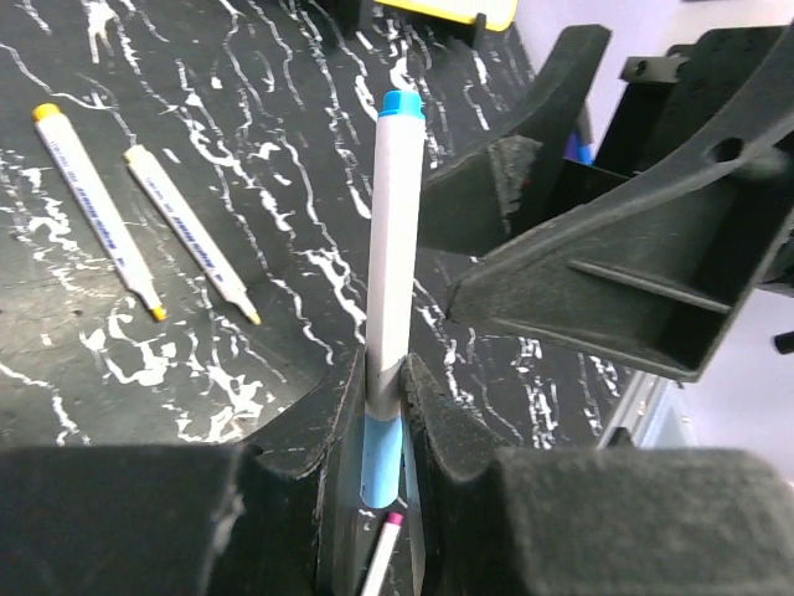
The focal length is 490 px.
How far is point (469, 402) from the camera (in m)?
0.400
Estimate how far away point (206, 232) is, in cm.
27.4
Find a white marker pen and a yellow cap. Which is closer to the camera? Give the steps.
White marker pen: at (401, 133), depth: about 12.6 cm
Yellow cap: at (45, 111), depth: about 22.3 cm
Depths: 12.6 < 22.3
Answer: white marker pen
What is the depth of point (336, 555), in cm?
7.4
